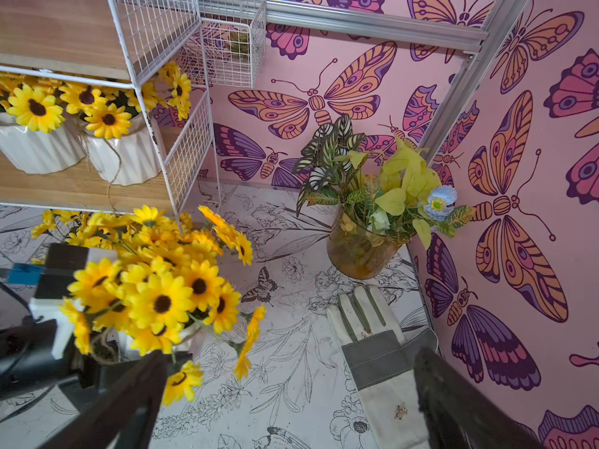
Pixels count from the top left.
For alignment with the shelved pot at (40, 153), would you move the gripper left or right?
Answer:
left
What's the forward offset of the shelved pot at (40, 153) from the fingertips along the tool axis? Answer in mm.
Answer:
approximately 263 millimetres
